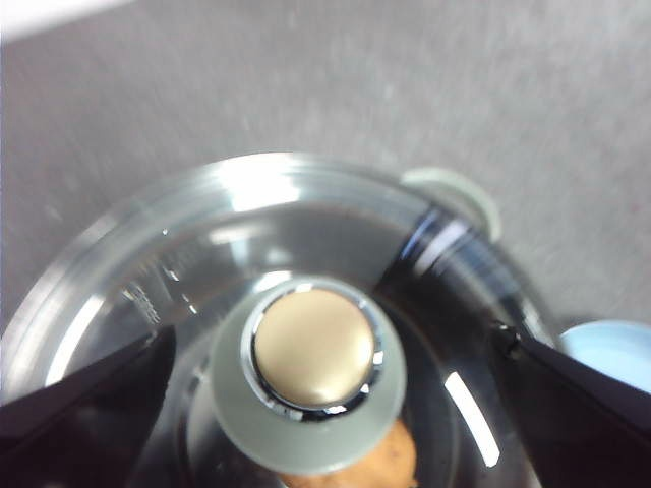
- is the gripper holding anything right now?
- no, its dark fingers are spread apart with nothing gripped between them.
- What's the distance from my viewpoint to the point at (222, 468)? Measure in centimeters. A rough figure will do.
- 27 cm
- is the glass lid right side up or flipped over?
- right side up
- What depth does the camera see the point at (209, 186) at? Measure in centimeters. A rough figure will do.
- 24 cm
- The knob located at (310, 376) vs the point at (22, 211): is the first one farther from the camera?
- No
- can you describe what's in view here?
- a round, shiny glass lid with a pale grey-green knob topped in tan sits in the middle, with something orange showing near the knob. dark gripper fingers come in from both sides. the surface around it is grey, with a pale green loop by the lid's edge and part of a light blue object on the right.
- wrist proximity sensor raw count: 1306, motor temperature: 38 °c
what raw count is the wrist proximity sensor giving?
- 1306
